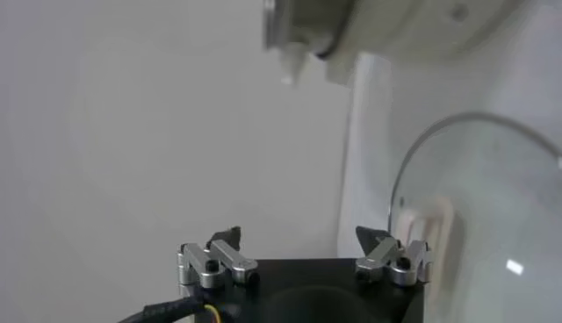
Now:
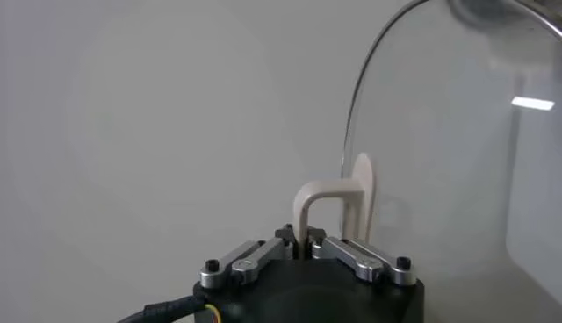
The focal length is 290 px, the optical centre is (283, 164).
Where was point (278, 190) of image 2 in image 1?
[146, 186]
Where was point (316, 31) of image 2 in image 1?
[196, 49]
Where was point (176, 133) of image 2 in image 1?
[45, 115]
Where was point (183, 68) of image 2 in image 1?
[64, 53]
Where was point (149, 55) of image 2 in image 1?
[28, 33]
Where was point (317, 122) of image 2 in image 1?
[189, 127]
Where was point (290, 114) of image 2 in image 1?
[165, 116]
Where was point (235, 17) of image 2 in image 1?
[125, 21]
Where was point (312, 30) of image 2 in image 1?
[193, 48]
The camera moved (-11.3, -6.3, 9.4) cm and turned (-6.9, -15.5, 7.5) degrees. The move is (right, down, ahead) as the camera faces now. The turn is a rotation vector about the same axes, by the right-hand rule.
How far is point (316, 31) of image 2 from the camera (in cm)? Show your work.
Same point in image 1: (196, 49)
Lens distortion: small
Corrected for the turn = (196, 49) rotated by (6.9, 15.5, -7.5) degrees = (258, 21)
Shift in x = 258 - 316 = -58 px
Pixels from centre = 258 - 283 = -25 px
Depth = (focal length * move right - pixels from centre * move ahead) / shift = (290 * (-11.3) - (-25) * 9.4) / (-58) = (-3277 - (-235)) / (-58) = -3042 / (-58) = 52.4 cm
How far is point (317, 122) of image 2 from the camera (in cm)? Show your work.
Same point in image 1: (189, 127)
Lens distortion: small
Corrected for the turn = (189, 127) rotated by (6.9, 15.5, -7.5) degrees = (263, 101)
Shift in x = 263 - 317 = -54 px
Pixels from centre = 263 - 283 = -20 px
Depth = (focal length * move right - pixels from centre * move ahead) / shift = (290 * (-11.3) - (-20) * 9.4) / (-54) = (-3277 - (-188)) / (-54) = -3089 / (-54) = 57.2 cm
